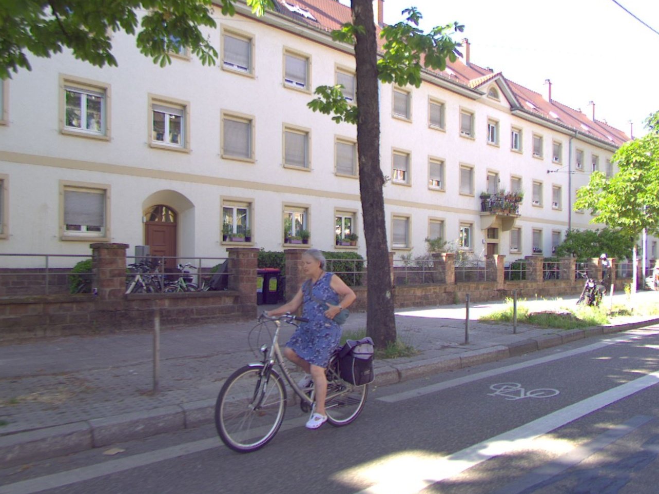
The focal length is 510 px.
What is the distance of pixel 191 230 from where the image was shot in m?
17.2

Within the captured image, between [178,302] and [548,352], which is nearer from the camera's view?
[548,352]

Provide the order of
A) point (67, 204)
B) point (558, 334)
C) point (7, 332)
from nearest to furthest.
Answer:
point (7, 332)
point (558, 334)
point (67, 204)

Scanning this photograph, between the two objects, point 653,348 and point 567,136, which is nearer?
point 653,348

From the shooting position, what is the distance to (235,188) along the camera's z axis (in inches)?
717

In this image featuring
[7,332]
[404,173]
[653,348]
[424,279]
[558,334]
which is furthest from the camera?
[404,173]

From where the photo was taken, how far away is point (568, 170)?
36034mm

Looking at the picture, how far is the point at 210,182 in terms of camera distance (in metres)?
17.5

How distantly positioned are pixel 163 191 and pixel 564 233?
94.2 ft

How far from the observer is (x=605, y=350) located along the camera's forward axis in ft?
30.9

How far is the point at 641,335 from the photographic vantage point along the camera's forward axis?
1109 centimetres

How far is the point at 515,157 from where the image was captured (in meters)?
31.3

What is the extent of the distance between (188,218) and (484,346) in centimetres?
1154

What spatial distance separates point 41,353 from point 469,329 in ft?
24.5

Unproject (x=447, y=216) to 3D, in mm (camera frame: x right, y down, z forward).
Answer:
(6079, -1512, 26745)

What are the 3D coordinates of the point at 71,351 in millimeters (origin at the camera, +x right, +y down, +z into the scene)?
(-3863, 1501, 7377)

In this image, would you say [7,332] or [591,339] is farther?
[591,339]

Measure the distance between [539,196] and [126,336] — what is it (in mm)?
30450

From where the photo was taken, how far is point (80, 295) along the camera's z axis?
29.5ft

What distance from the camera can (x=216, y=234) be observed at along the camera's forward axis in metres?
17.7

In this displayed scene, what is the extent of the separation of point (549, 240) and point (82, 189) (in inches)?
1144

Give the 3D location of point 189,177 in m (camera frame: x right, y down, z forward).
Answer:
(-4.73, -2.24, 16.99)

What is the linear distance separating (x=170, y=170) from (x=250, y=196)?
315 centimetres
